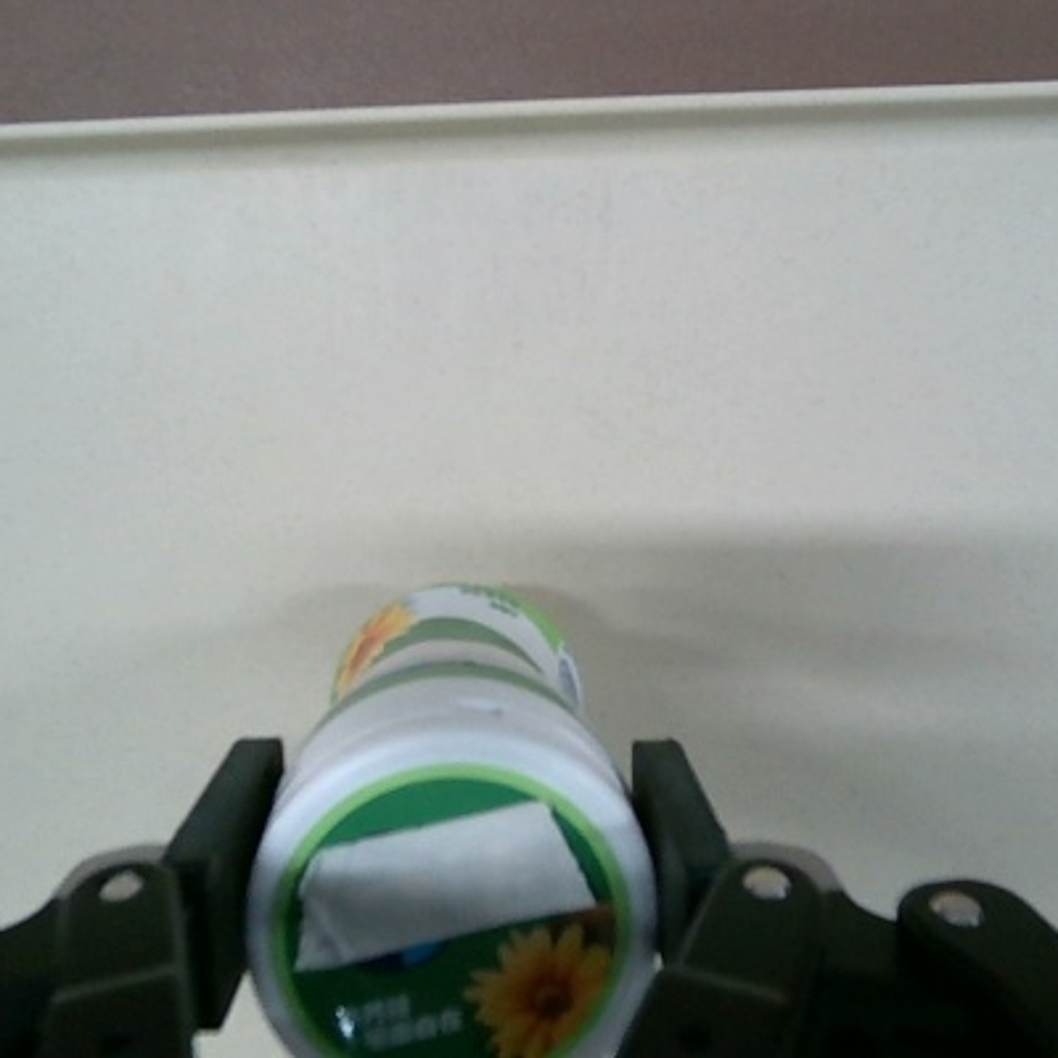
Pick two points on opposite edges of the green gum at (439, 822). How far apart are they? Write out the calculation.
Real size ≈ 4.5 cm
Endpoints: (268, 822), (636, 822)
Apparent size = 636 - 268 = 368 px
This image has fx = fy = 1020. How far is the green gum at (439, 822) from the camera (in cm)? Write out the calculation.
Depth = focal length · real size / apparent size = 1020 · 4.5 / 368 = 12.5 cm
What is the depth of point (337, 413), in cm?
23.9
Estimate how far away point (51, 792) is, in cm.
24.7
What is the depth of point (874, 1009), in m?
0.095
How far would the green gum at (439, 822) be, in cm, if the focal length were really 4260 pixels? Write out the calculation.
Depth = focal length · real size / apparent size = 4260 · 4.5 / 368 = 52.1 cm
